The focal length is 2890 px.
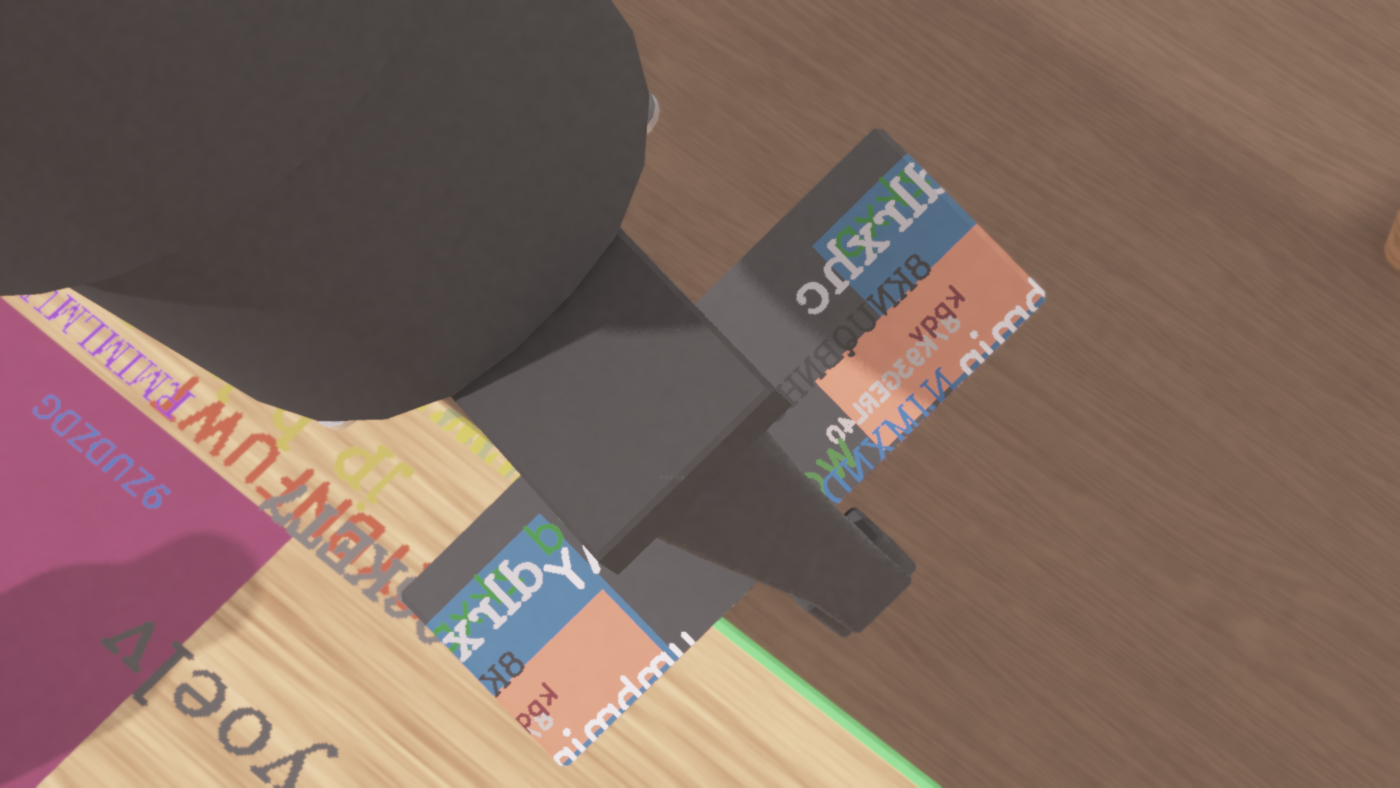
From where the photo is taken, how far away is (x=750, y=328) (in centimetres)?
33.6

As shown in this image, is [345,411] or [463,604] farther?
[463,604]

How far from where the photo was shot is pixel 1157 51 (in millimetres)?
1655

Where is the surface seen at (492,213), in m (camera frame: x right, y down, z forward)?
(-0.017, -0.015, 0.239)

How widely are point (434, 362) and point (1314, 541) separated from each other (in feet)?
4.269

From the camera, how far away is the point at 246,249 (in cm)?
22.1

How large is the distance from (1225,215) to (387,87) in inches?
55.94

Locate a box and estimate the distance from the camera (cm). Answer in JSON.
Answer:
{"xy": [856, 382], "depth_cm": 33.5}

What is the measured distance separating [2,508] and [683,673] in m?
0.182

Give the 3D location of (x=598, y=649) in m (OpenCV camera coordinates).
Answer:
(-0.012, 0.030, 0.336)

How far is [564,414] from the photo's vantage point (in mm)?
255

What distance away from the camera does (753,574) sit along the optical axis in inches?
11.64

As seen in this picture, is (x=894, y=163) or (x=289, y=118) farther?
(x=894, y=163)

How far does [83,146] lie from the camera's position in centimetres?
19.0

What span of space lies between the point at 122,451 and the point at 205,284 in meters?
0.543

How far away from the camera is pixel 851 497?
151.4cm

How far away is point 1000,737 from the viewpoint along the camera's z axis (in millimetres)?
1449

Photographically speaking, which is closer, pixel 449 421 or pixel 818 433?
pixel 818 433
